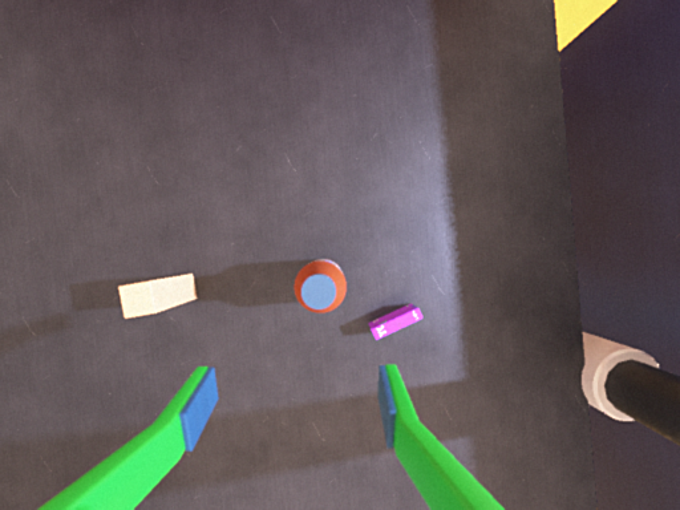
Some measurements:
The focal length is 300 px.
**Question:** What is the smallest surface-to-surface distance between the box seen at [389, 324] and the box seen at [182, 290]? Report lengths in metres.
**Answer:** 0.215 m

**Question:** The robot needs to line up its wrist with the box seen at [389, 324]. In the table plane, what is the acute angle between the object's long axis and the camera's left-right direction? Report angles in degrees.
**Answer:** 25 degrees

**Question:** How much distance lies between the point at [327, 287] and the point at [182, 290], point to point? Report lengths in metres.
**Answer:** 0.187 m

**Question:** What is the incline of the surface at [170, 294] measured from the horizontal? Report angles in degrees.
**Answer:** 90 degrees

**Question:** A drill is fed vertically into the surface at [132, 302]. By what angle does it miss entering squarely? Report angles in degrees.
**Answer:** 0 degrees

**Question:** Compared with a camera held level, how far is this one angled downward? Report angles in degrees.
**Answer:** 88 degrees

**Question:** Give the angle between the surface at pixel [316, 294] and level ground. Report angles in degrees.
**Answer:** 0 degrees

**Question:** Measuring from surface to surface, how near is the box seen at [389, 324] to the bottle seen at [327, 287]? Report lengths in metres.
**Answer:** 0.054 m

